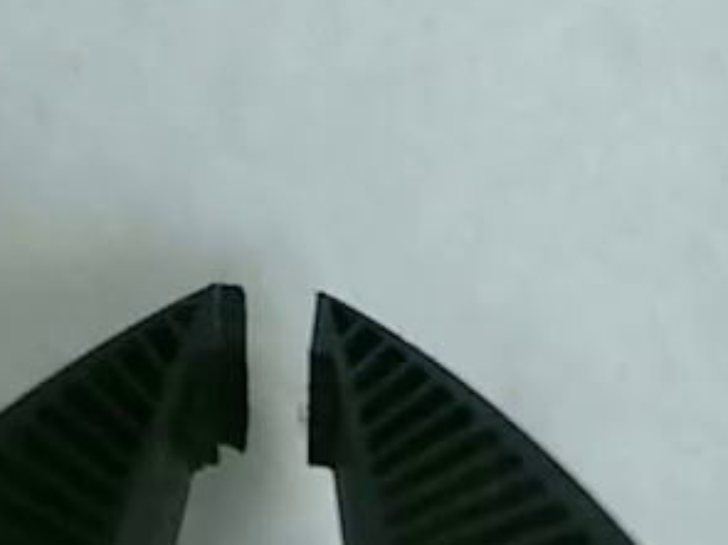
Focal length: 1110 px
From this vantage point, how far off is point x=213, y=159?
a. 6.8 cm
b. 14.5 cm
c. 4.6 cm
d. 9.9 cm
b. 14.5 cm
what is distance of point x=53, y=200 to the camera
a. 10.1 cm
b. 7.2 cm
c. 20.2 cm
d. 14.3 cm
d. 14.3 cm
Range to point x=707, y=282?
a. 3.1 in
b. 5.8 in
b. 5.8 in
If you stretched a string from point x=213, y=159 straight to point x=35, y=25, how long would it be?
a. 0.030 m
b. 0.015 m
a. 0.030 m
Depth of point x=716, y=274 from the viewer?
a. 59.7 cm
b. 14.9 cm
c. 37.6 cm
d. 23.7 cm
b. 14.9 cm
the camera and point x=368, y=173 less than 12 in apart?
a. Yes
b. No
a. Yes
